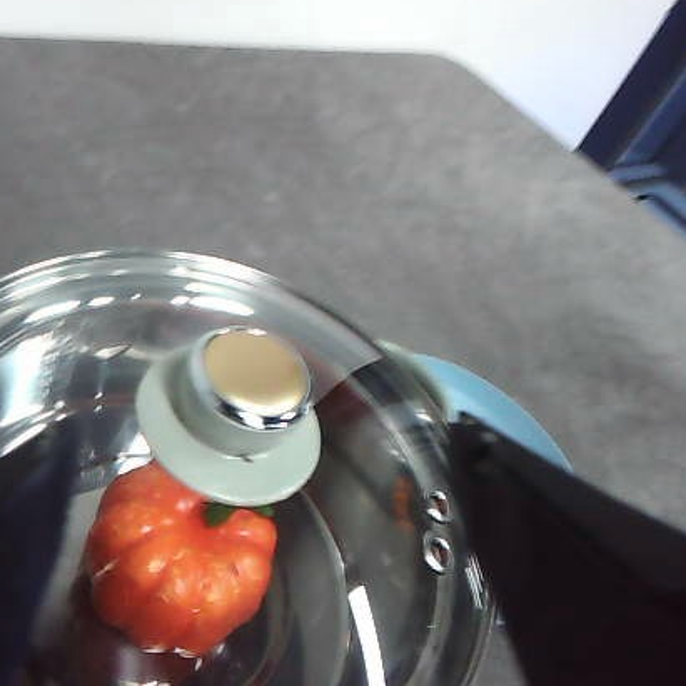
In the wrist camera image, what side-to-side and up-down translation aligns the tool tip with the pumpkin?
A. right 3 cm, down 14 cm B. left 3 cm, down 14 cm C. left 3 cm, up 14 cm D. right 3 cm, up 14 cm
B. left 3 cm, down 14 cm
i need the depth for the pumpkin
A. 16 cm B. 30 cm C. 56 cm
B. 30 cm
